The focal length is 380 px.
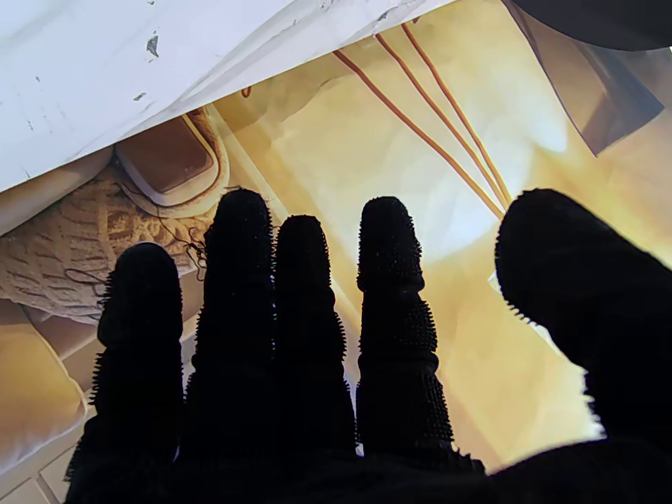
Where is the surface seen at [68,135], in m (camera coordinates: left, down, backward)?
(0.225, -0.098, -0.304)

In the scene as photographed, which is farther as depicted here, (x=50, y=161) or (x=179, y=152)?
(x=179, y=152)

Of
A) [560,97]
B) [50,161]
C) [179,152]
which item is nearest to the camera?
[50,161]

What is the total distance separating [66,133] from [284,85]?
31.6cm

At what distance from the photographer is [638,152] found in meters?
0.847

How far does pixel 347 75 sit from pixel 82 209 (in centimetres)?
41.7

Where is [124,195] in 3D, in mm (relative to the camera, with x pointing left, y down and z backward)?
(254, -68, -441)

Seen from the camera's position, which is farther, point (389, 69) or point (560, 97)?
point (560, 97)

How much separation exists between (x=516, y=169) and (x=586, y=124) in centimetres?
25.2

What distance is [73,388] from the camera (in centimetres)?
37.5

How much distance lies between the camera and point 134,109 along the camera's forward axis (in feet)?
1.102

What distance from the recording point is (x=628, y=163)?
0.827 meters

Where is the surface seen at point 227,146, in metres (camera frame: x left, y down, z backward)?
(0.142, -0.138, -0.492)

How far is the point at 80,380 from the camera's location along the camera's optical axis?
15.02 inches

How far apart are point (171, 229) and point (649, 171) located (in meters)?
0.955

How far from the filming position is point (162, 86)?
0.332 meters

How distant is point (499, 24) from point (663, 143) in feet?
1.546

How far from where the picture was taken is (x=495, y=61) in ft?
2.393

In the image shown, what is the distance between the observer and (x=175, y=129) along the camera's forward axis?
0.466 meters

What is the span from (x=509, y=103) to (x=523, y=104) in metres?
0.035

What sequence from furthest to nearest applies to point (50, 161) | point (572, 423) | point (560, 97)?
point (560, 97) > point (572, 423) > point (50, 161)

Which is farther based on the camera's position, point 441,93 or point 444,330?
point 441,93

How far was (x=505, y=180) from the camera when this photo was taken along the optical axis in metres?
0.662
